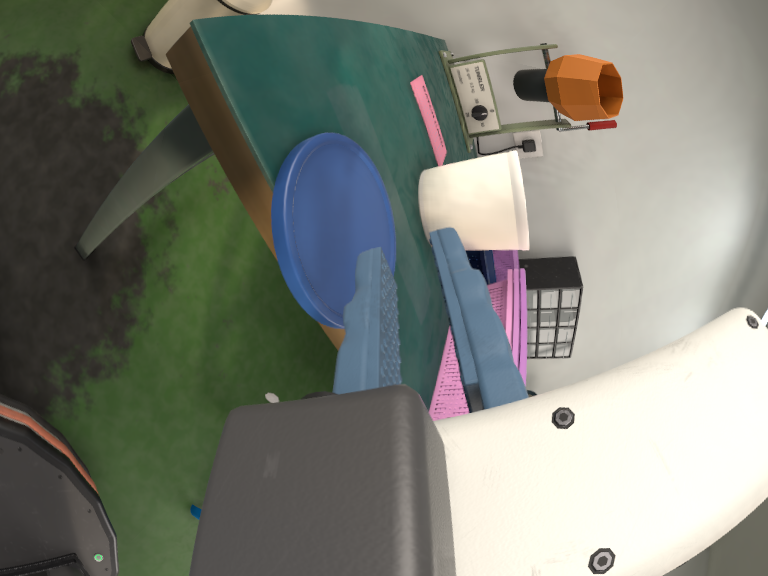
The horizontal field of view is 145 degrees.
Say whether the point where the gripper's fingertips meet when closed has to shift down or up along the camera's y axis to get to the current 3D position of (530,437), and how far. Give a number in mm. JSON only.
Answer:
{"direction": "down", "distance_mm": 35}

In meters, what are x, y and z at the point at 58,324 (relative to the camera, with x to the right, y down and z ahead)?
(-0.746, 0.084, 0.402)

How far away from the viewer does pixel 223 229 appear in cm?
87.9

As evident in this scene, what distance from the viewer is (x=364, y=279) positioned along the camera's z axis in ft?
0.377

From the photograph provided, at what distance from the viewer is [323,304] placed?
144 mm

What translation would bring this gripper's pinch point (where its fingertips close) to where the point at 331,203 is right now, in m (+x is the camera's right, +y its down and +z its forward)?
(-0.031, -0.035, 0.019)

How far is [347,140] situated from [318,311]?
104mm

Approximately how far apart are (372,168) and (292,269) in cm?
10.5

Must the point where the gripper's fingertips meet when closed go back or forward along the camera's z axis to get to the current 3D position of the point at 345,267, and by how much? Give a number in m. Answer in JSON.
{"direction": "forward", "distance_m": 0.030}

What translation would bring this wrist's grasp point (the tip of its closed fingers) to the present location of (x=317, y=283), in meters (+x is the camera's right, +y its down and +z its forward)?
(-0.035, 0.008, 0.007)

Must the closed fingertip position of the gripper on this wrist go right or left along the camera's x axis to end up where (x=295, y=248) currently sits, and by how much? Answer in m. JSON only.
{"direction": "left", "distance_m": 0.041}

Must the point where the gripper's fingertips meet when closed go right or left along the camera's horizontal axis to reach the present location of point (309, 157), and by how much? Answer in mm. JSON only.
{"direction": "left", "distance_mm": 40}

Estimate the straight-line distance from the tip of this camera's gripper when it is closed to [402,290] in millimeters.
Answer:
119

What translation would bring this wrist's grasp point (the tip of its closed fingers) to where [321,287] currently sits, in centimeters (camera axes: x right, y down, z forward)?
(-3.3, 1.0, 1.0)

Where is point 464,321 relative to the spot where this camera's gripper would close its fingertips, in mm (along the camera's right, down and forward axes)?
(19, 20, -56)

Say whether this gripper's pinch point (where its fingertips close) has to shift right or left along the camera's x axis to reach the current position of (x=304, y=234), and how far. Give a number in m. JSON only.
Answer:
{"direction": "left", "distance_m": 0.040}

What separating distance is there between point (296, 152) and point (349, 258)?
0.216ft

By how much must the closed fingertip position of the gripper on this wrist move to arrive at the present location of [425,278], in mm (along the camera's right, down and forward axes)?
(40, 1, 174)

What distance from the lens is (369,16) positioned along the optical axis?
2.041 ft

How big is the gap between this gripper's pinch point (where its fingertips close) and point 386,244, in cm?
8.0
